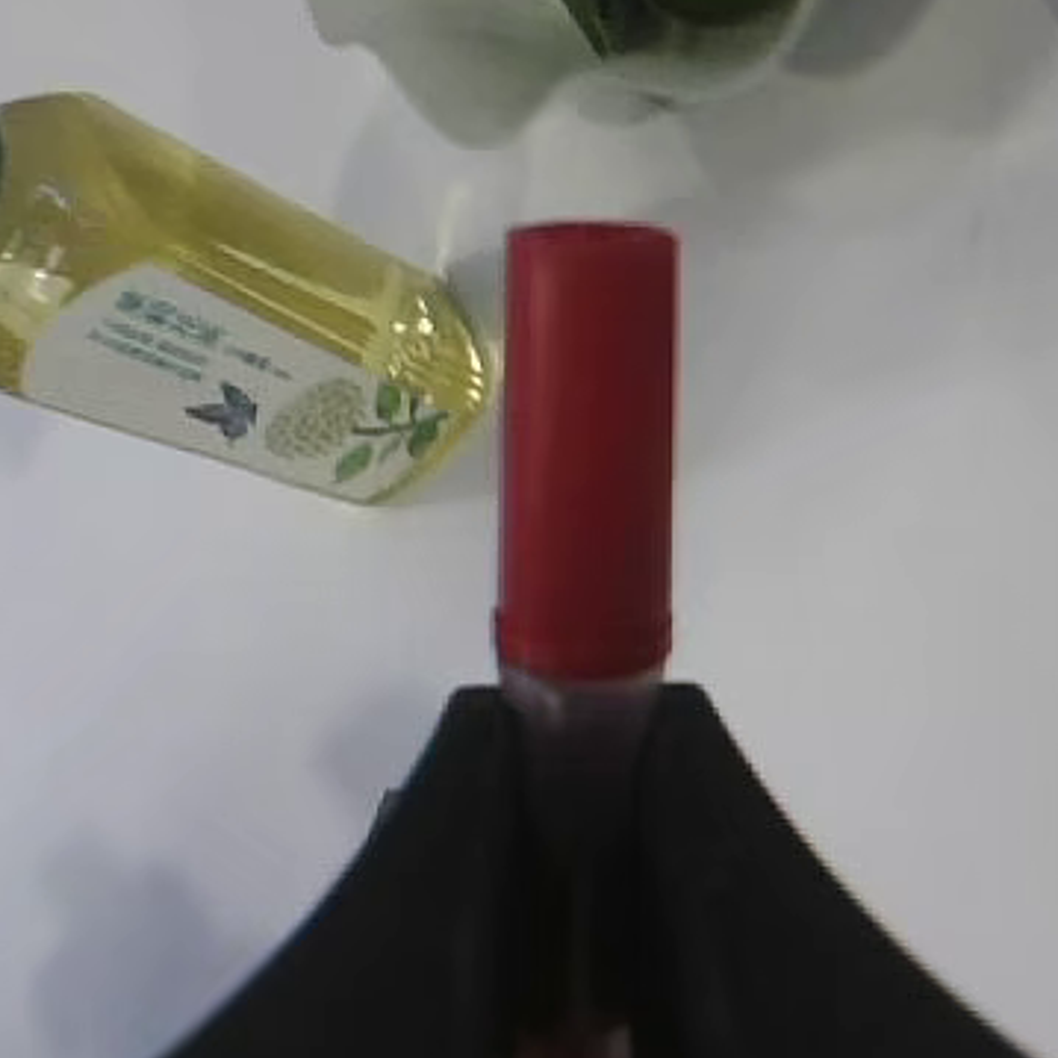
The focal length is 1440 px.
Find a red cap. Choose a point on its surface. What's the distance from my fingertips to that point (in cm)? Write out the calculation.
Where the fingertips would meet: pixel (569, 728), depth ≈ 12.1 cm
Red cap: pixel (587, 287), depth ≈ 9.8 cm
Forward = object depth - fingertip depth = 9.8 - 12.1 = -2.3 cm
Right of the fingertips ≈ 0.1 cm
Down from the fingertips ≈ -3.5 cm
Straight-line distance = sqrt(forward^2 + right^2 + down^2) = sqrt((-2.3)^2 + 0.1^2 + (-3.5)^2) = 4.2 cm
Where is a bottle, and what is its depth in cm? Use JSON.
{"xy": [110, 275], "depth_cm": 30.3}
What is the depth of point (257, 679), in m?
0.42
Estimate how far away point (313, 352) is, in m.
0.35
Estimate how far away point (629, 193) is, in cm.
39.1
